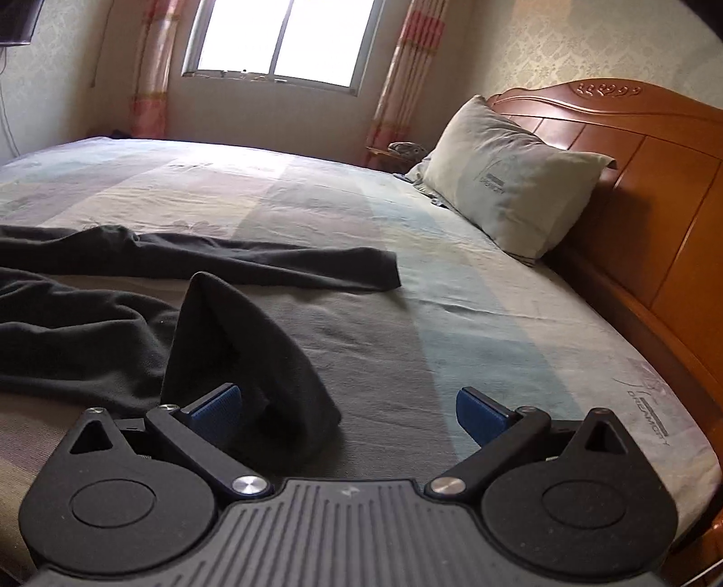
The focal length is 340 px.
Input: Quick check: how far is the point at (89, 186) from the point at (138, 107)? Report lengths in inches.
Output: 82.0 in
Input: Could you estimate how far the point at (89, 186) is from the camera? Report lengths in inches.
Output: 21.5 in
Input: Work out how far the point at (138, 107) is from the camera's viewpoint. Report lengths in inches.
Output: 72.3 in
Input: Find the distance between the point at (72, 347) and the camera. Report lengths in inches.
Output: 7.5 in
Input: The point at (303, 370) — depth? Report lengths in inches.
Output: 7.3 in
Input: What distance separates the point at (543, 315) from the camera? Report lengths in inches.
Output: 18.9 in
